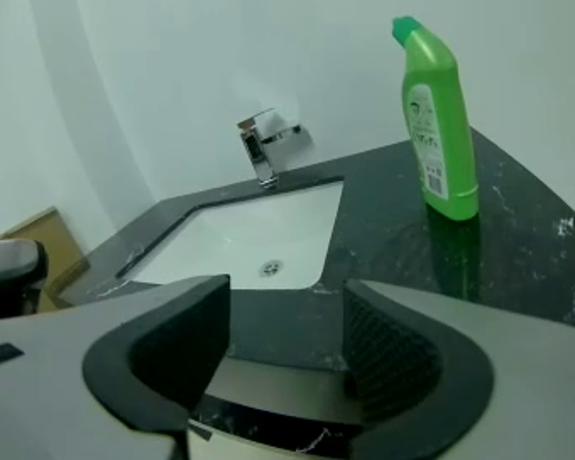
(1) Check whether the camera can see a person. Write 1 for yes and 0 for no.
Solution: 0
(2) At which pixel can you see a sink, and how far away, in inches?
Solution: 247,235, 21.2 inches
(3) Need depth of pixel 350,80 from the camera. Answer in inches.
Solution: 19.1 inches
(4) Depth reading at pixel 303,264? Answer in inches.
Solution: 16.2 inches
